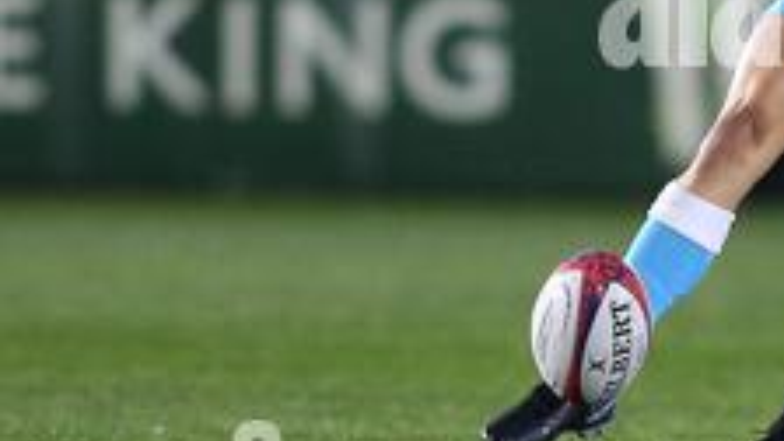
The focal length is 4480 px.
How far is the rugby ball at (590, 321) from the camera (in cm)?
940.6
